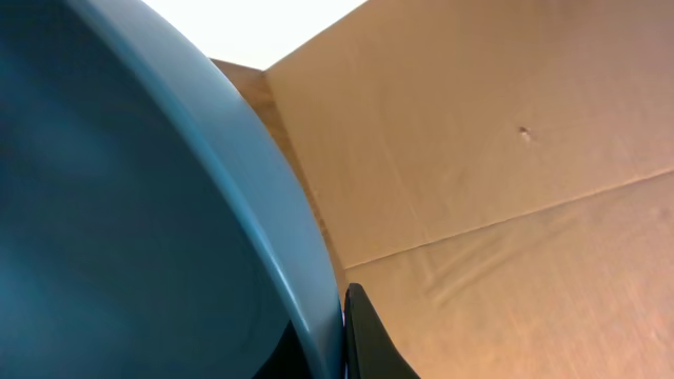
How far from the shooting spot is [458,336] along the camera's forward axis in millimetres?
571

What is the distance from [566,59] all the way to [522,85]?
0.06m

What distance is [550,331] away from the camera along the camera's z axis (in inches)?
19.95

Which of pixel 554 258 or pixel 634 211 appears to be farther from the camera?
pixel 554 258

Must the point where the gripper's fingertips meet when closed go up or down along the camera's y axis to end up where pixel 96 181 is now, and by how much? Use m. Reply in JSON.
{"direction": "up", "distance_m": 0.037}

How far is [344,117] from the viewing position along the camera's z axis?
60.0 centimetres

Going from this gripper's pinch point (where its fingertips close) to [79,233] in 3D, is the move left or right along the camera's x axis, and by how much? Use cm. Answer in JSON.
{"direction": "left", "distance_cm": 10.0}

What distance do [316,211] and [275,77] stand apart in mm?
267

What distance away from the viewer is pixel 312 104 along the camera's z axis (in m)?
0.62

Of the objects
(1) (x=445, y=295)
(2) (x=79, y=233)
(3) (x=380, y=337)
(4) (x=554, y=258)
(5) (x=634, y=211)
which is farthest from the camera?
(1) (x=445, y=295)

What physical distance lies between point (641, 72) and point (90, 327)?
58.7 centimetres

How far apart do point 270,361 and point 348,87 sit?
56.7 centimetres

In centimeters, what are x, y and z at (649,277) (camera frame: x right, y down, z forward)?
(41.4, 11.8, 44.4)

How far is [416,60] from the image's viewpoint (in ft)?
1.74

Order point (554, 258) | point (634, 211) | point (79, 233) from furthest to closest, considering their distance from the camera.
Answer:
point (554, 258) > point (634, 211) > point (79, 233)

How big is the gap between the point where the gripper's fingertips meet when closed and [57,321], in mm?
135

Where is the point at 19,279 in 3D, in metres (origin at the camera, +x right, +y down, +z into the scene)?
(-0.133, 0.039, 0.144)

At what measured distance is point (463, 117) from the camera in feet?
1.68

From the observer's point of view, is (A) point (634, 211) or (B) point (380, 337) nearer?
(B) point (380, 337)

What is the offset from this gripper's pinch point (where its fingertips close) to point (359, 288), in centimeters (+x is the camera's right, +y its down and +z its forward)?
(0.7, -0.7, -0.2)

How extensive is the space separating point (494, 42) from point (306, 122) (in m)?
0.33

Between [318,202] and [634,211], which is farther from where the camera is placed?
[318,202]

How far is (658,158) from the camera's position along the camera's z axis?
0.42m

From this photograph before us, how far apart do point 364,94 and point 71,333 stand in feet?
1.67

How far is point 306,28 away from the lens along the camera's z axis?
566 millimetres

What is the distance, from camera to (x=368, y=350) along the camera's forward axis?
64 millimetres

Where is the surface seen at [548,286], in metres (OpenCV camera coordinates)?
(0.315, 0.146, 0.499)
